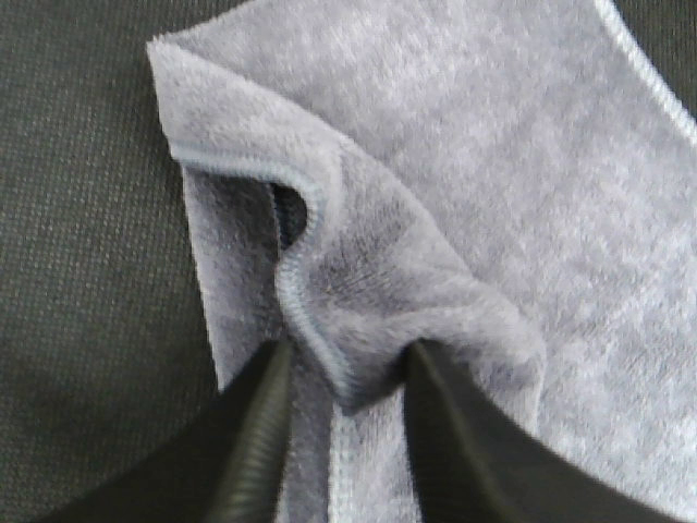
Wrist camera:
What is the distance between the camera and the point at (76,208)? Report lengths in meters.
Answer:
Roughly 0.152 meters.
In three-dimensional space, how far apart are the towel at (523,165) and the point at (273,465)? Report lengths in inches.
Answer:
Close to 4.6 inches.
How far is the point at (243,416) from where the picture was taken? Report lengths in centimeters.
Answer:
About 8.7 centimeters from the camera.
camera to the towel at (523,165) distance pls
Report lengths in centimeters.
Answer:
17.0 centimeters from the camera.
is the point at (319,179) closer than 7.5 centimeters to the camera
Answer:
No.
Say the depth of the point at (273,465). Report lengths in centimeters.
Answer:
I'd say 10.6 centimeters.
